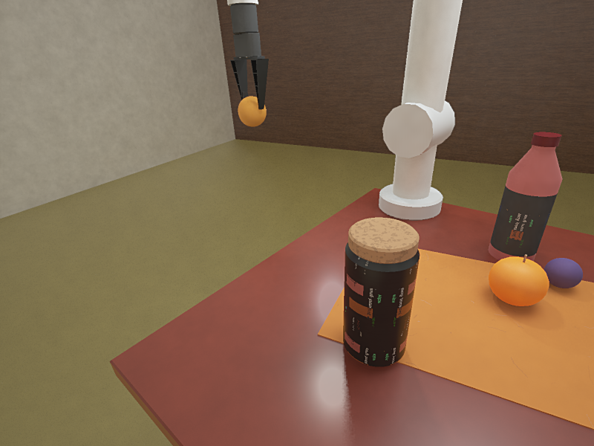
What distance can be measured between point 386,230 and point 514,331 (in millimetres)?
217

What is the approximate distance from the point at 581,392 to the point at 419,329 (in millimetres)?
147

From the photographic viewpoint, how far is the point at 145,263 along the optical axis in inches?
73.28

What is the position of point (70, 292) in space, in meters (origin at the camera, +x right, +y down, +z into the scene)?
(-1.172, 0.360, 1.654)

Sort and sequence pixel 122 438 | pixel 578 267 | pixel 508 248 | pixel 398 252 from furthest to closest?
pixel 122 438 → pixel 508 248 → pixel 578 267 → pixel 398 252

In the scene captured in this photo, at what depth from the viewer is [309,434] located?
278mm

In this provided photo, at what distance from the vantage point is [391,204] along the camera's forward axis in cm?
62.3

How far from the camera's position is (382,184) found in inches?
109.70

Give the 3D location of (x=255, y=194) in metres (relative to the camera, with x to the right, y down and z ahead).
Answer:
(-0.353, -0.245, 2.730)

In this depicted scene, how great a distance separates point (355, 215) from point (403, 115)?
0.207 meters

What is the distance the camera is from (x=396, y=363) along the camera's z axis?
33.7 centimetres

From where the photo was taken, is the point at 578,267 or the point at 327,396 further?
the point at 578,267

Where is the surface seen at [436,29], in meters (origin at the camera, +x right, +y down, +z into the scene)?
(0.214, -0.296, 0.488)

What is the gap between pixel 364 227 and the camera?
30.1cm

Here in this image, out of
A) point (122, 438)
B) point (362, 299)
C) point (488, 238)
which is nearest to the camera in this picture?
point (362, 299)

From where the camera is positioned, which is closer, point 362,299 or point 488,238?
point 362,299

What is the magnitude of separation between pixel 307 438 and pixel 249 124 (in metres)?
0.762

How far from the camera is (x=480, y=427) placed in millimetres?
276

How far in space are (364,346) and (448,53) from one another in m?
0.470

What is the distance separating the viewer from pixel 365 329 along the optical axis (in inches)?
12.13

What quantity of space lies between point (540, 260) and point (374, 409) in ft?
1.224

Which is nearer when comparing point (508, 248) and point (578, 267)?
point (578, 267)

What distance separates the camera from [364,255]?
276 mm
